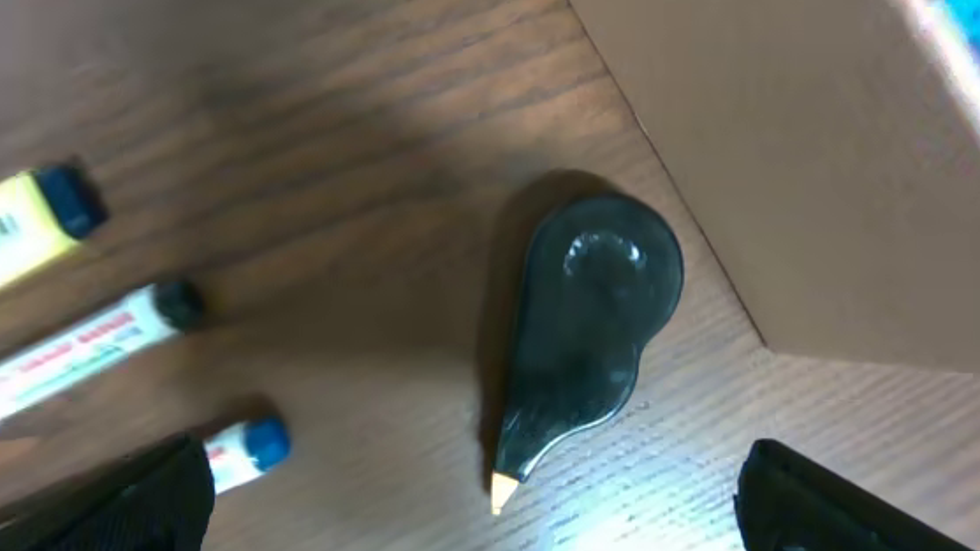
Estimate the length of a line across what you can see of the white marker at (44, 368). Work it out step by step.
Actual size ≈ 1.5 cm
Edges: (33, 346), (57, 393)
Size in pixels = √((57 − 33)² + (393 − 346)²) = 53 px
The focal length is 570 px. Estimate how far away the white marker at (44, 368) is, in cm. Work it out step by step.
Distance = focal length × actual size ÷ size in pixels = 570 × 1.5 ÷ 53 = 16.1 cm
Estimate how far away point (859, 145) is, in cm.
10.6
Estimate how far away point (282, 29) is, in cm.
18.6
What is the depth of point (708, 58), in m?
0.136
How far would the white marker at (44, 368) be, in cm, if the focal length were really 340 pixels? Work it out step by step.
Distance = focal length × actual size ÷ size in pixels = 340 × 1.5 ÷ 53 = 9.6 cm
